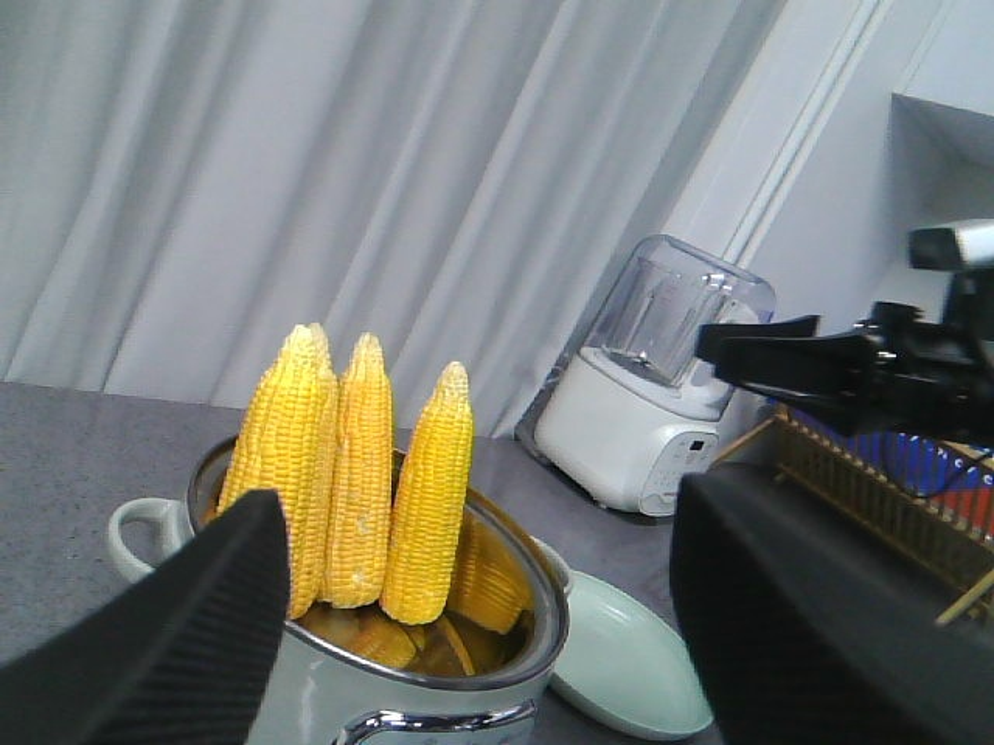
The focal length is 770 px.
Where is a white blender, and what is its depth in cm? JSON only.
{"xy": [629, 418], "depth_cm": 99.8}
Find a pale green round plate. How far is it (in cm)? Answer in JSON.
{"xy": [626, 674], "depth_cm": 68.5}
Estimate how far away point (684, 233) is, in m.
1.152
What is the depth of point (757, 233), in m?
1.217
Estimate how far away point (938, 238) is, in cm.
40.9
